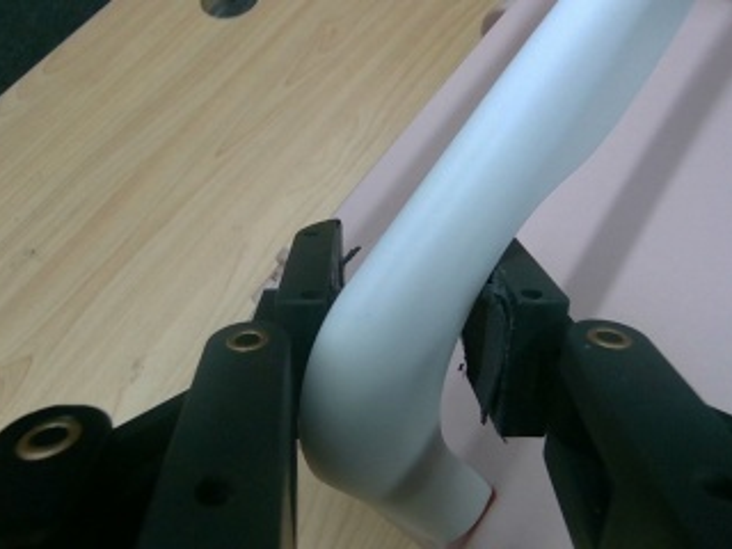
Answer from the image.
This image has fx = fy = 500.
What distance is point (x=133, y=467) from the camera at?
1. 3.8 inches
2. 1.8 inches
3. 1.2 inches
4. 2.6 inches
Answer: 4. 2.6 inches
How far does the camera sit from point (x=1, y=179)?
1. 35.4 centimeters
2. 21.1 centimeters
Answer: 1. 35.4 centimeters
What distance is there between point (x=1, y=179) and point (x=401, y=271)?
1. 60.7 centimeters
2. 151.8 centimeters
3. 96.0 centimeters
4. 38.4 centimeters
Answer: 4. 38.4 centimeters
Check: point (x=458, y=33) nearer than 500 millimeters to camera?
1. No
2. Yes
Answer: 2. Yes
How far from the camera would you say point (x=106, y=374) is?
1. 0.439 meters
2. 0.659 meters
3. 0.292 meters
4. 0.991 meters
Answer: 3. 0.292 meters
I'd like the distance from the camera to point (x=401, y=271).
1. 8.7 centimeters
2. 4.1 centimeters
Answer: 1. 8.7 centimeters
